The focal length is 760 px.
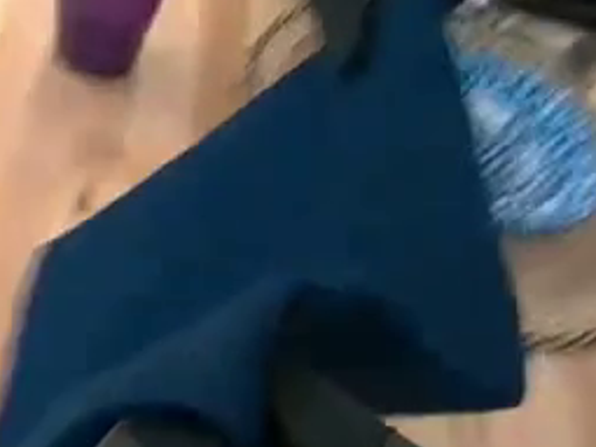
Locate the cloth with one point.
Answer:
[302, 230]

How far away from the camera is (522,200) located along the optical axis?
0.62 m

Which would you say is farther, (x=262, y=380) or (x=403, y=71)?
(x=403, y=71)

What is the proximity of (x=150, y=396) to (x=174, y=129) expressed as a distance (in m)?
0.51

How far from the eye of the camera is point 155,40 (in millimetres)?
626

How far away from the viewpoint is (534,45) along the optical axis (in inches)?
32.00

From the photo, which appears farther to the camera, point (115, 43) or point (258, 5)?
point (258, 5)

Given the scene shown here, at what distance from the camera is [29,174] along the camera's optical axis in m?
0.50

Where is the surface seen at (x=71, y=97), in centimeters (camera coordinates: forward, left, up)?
(55.3, 17.1, 9.6)

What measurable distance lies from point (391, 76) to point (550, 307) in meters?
0.43

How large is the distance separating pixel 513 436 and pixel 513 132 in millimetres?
275

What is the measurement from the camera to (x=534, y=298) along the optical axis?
588 millimetres

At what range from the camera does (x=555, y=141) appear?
26.84 inches

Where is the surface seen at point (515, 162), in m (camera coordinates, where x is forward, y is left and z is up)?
(0.656, -0.172, 0.049)

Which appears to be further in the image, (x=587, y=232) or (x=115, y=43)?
(x=587, y=232)

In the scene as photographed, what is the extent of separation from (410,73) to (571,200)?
18.78 inches

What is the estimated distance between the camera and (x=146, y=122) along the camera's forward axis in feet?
1.85

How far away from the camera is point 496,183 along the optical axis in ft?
2.06
